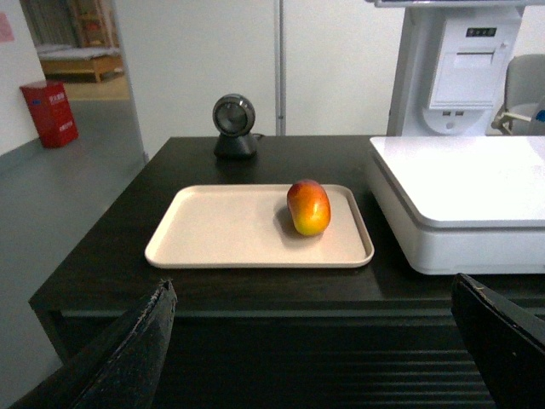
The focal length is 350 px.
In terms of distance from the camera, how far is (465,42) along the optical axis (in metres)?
0.563

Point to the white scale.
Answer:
(467,184)

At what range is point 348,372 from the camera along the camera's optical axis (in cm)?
42.6

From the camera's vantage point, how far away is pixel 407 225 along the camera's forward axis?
0.411 meters

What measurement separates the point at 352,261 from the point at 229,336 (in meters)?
0.178

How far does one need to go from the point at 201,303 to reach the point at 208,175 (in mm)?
352

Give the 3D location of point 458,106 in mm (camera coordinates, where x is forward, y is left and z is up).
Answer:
(615, -319, 192)

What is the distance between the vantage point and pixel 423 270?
39.2 centimetres

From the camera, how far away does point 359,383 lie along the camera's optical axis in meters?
0.436

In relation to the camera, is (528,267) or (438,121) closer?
(528,267)

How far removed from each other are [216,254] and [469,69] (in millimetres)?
523

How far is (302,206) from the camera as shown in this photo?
0.472 m

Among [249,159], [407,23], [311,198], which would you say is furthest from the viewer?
[249,159]

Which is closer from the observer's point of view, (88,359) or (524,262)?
(88,359)

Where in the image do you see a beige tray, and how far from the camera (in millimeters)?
(220, 235), 497 millimeters

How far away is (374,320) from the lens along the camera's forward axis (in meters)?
0.391

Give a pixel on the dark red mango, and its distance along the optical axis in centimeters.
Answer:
(309,207), 46.7 centimeters

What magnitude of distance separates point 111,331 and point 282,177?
0.601m

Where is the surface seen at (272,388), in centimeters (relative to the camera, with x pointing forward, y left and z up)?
(43.8, 1.3, -22.7)

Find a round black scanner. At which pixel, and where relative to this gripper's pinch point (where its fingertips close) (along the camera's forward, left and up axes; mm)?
[235,123], offset (632, 108, 212)

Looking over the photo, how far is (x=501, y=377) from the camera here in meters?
0.081
